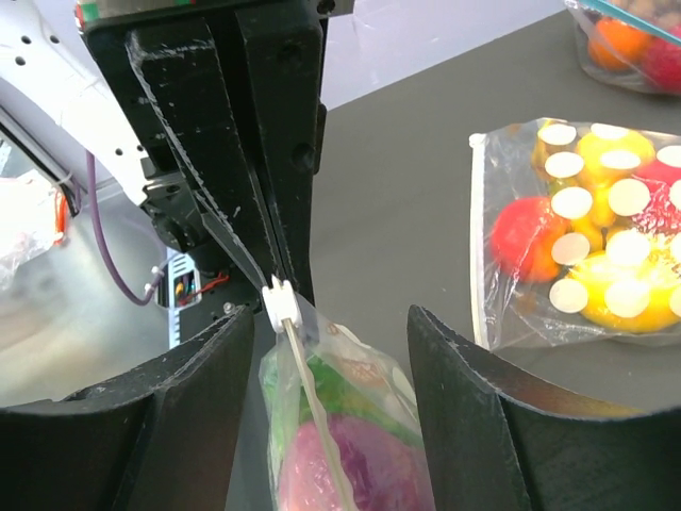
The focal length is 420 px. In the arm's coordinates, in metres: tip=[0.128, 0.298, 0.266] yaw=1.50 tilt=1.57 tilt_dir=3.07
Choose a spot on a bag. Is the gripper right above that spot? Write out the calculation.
Bag: at (576, 201)
Spot straight below the gripper: (353, 362)
Offset right in the picture ≈ 0.167 m
Offset up in the picture ≈ 0.172 m
Picture right, in the arm's axes = (cos(yaw), sin(yaw)) = (cos(1.50), sin(1.50)) = (0.071, 0.997)
Picture up, in the arm's axes = (-sin(yaw), cos(yaw)) = (-0.997, 0.071)
Move = offset right · picture right + offset up · picture up = 0.167 · (0.071, 0.997) + 0.172 · (-0.997, 0.071) = (-0.160, 0.179) m
Target = tip + move = (0.128, 0.298) + (-0.160, 0.179) = (-0.032, 0.477) m
Distance to move = √((-0.160)² + 0.179²) = 0.240 m
Lined up (within 0.02 m)? 0.240 ≥ 0.02, so no
